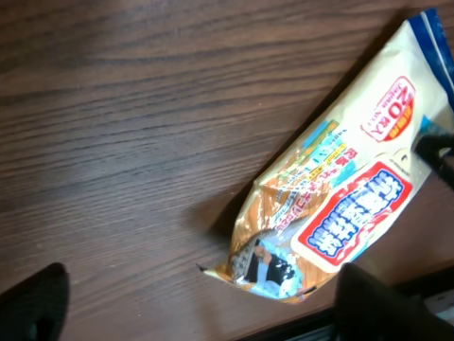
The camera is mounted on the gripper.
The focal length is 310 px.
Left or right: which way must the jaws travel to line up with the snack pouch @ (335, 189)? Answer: right
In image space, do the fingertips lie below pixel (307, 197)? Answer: Yes.
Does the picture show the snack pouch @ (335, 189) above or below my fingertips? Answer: Above.
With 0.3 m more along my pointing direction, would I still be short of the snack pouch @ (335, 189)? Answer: No.
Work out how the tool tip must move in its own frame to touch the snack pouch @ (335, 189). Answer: Right 0.102 m, then down 0.039 m, then forward 0.125 m.
